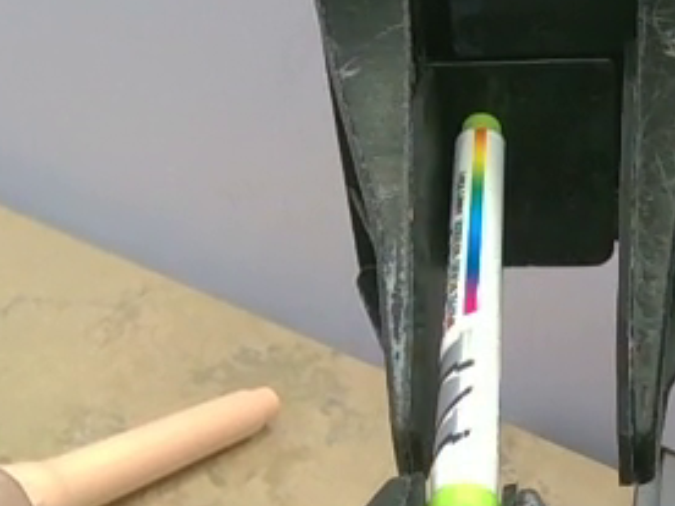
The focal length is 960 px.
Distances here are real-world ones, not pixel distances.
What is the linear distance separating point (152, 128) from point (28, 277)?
16.1 centimetres

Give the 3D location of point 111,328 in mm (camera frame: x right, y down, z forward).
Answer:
(-162, 57, 735)

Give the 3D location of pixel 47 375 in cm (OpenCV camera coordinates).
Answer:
(-18.7, 8.2, 66.3)

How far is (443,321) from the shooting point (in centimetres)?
17.5

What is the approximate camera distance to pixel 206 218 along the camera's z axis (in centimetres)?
84.5

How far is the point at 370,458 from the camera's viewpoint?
2.201 feet

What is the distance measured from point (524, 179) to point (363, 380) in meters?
0.562

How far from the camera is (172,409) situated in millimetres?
666

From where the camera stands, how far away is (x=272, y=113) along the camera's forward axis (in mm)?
794

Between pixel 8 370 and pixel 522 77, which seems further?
pixel 8 370

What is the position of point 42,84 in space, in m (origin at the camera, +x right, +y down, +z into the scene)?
(-0.239, -0.137, 0.864)

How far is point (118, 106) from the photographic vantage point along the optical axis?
0.844 meters

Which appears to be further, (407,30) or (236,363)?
(236,363)

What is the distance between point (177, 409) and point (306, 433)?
0.089 m

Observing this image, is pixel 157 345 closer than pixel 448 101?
No

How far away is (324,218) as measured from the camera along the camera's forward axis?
0.805 m

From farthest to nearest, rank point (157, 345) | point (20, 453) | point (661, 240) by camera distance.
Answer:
point (157, 345), point (20, 453), point (661, 240)

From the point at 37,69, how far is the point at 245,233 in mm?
215

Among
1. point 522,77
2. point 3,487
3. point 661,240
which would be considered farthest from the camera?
point 3,487

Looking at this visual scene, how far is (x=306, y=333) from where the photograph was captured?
2.769 feet

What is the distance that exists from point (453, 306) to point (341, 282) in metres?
0.651

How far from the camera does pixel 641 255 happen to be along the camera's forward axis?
0.158 metres

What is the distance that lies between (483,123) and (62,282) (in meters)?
0.618
